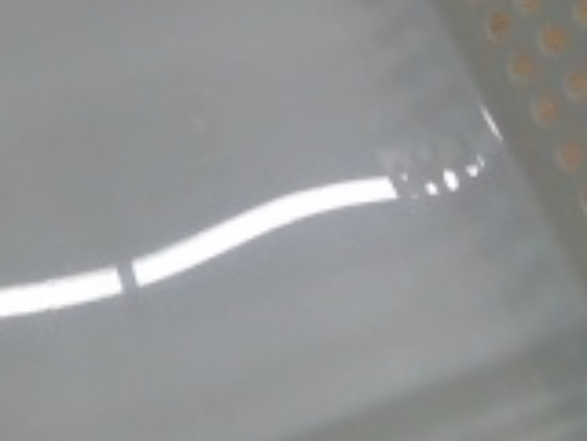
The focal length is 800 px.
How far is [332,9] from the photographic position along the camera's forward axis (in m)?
0.27

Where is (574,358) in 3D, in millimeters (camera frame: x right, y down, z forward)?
(78, 39, 251)

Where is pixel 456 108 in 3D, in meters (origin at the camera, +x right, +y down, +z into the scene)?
(0.051, -0.036, 0.269)

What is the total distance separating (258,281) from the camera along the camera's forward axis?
23.0cm

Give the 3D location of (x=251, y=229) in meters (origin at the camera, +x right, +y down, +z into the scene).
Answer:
(-0.013, 0.003, 0.235)

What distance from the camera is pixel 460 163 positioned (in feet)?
0.86

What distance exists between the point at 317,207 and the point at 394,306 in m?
0.04

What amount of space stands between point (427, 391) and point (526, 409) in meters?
0.03

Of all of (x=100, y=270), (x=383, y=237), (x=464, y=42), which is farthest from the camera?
(x=464, y=42)

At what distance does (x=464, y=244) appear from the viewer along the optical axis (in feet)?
0.83

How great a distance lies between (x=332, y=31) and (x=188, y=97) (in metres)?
0.06

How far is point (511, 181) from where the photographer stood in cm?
26.5

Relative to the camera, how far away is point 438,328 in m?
0.24

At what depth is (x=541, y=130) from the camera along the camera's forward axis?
256 millimetres

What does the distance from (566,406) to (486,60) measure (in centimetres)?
10.6

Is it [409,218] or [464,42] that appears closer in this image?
[409,218]

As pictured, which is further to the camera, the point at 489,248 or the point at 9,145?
the point at 489,248

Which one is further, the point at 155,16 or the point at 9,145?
the point at 155,16

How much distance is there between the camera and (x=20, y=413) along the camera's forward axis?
0.20 metres

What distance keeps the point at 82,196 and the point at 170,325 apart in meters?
0.04

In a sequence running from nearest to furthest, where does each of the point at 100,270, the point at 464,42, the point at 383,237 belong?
the point at 100,270, the point at 383,237, the point at 464,42

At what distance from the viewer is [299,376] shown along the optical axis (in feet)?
0.74

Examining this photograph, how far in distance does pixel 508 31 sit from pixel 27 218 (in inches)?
6.12
